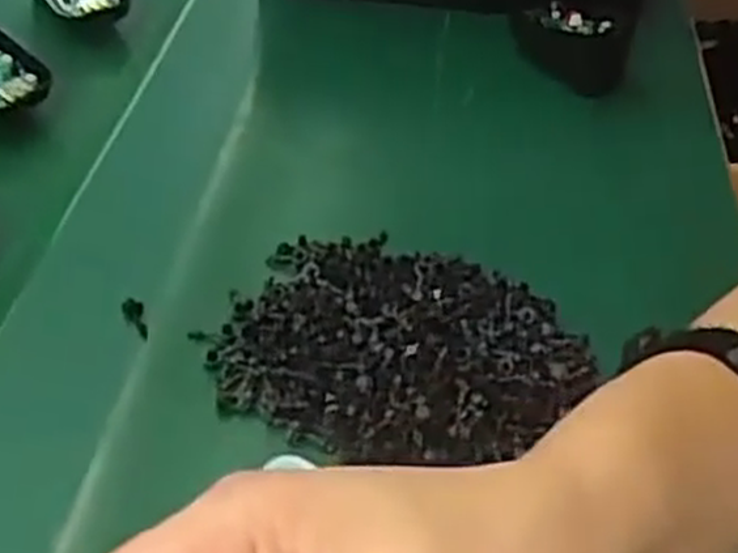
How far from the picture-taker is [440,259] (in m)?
0.423

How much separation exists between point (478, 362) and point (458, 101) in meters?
0.194

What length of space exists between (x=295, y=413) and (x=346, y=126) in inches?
7.18

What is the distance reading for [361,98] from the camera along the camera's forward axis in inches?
20.47

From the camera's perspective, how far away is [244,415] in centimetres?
37.2

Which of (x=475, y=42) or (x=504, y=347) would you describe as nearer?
(x=504, y=347)

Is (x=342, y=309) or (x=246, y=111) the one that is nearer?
(x=342, y=309)

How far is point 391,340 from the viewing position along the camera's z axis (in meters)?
0.386

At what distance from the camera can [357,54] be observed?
548 millimetres

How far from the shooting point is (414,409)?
365 millimetres

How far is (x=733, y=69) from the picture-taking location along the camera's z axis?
3.005 feet

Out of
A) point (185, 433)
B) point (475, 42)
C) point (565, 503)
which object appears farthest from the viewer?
point (475, 42)

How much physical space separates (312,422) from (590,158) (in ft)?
0.738

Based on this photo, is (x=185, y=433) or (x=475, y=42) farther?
(x=475, y=42)

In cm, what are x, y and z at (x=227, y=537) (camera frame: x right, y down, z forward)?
(-2.6, 5.0, 20.6)

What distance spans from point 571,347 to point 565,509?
17.9 cm

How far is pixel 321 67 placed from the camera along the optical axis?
0.531 metres

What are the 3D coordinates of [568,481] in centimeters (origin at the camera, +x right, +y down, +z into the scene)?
(4.5, 4.6, 22.9)

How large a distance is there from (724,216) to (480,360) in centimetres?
19.3

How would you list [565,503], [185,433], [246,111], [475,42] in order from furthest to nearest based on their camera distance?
[475,42] → [246,111] → [185,433] → [565,503]

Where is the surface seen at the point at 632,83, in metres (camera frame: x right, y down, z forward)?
(0.145, -0.106, 0.551)

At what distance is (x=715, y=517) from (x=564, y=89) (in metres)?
0.321

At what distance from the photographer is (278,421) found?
36.8 centimetres
